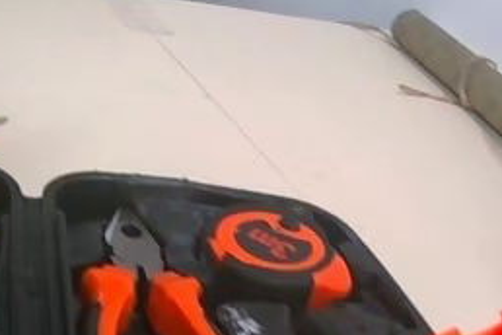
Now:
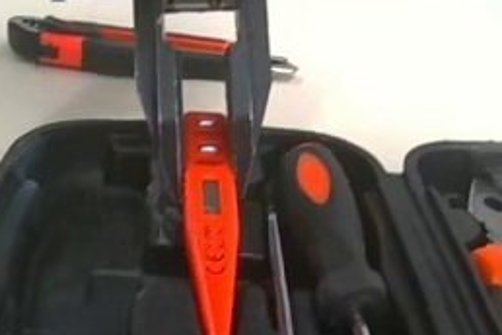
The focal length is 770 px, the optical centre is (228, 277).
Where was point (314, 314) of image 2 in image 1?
out of view
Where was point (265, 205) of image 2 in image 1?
out of view
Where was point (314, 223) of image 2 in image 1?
out of view
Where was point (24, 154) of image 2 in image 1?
out of view
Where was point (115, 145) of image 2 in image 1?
out of view
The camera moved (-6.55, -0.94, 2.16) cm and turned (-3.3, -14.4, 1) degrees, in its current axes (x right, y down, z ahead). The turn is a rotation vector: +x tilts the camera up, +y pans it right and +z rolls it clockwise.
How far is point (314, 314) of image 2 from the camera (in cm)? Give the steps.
Same point in image 1: out of view, so can't triangulate
Estimated depth ≈ 23.9 cm
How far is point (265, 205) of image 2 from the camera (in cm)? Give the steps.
Same point in image 1: out of view, so can't triangulate
Estimated depth ≈ 28.4 cm
